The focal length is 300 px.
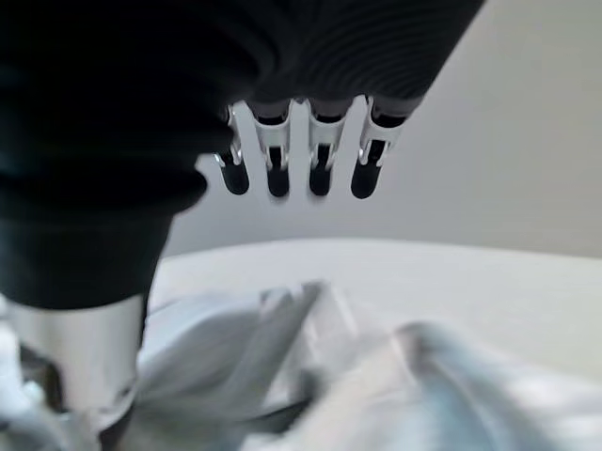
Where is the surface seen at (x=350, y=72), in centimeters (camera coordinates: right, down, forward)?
(1.5, -3.9, 6.9)

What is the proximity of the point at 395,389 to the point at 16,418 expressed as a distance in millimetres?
148

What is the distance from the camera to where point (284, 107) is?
129 mm

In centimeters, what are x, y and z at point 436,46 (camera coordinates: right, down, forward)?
(3.3, -4.3, 6.6)

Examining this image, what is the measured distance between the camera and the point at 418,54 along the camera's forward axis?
66 millimetres

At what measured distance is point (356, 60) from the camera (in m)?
0.066

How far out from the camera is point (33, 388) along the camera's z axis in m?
0.068

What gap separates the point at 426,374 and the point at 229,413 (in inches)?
3.84

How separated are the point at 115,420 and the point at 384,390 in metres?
0.115

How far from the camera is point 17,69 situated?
41mm

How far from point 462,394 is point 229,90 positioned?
15.7 centimetres

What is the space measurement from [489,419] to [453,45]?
0.463ft

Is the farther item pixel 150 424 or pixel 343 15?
pixel 150 424

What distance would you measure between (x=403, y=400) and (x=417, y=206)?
375 mm

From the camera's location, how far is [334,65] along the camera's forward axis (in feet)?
0.217

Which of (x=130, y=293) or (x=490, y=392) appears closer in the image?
(x=130, y=293)

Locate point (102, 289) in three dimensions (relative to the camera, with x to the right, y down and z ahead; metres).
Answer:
(-0.038, 0.010, 0.061)

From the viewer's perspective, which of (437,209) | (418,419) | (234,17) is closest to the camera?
(234,17)

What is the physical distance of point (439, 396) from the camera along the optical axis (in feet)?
0.452

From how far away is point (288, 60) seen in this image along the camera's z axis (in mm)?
62

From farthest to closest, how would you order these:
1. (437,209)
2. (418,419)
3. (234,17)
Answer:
(437,209), (418,419), (234,17)

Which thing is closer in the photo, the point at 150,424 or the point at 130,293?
the point at 130,293

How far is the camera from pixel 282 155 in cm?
16.7
